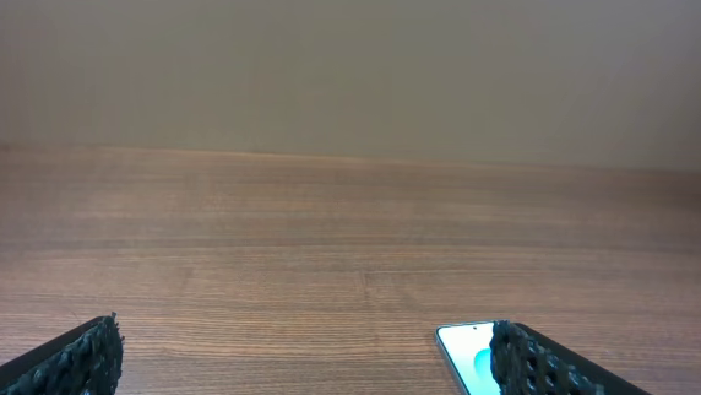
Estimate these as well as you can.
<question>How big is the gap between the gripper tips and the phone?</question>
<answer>257 millimetres</answer>
